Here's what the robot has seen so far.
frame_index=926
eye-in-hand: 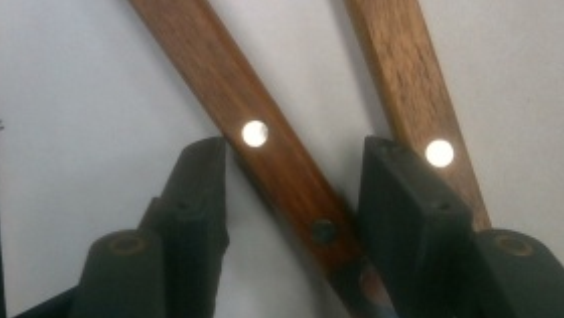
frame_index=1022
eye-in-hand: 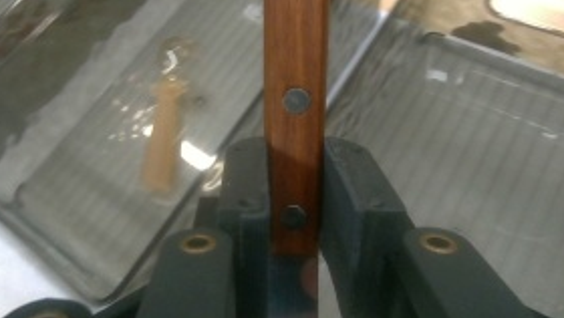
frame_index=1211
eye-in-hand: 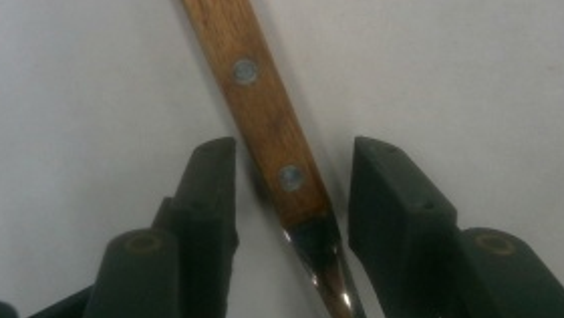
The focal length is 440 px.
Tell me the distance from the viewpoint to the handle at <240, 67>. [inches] ~4.0 in
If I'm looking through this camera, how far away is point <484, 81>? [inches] ~4.6 in
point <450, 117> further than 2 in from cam Yep
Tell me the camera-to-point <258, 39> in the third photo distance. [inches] ~4.0 in
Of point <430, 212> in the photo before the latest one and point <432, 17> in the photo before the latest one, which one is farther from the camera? Point <432, 17> in the photo before the latest one
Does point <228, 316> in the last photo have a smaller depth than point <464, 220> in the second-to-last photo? Yep
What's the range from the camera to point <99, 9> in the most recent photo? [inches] ~4.3 in
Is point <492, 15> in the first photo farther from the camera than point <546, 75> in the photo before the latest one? Nope
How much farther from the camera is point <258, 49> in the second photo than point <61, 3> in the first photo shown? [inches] 8.5 in
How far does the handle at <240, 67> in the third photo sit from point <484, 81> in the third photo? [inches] ~2.5 in
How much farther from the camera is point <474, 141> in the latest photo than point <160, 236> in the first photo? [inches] 2.0 in
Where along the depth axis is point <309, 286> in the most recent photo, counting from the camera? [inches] ~4.6 in
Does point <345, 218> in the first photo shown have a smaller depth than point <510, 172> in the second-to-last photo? Yep
